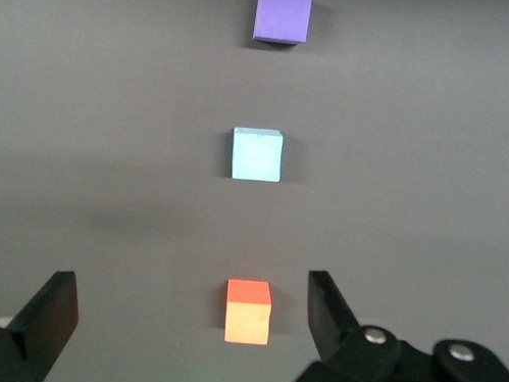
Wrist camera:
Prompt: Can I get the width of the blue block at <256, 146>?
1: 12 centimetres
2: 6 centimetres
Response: 2

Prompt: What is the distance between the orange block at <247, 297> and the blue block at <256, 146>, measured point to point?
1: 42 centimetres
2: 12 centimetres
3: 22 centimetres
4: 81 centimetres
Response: 3

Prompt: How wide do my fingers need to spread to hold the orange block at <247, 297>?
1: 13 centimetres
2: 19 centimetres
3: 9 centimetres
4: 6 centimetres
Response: 4

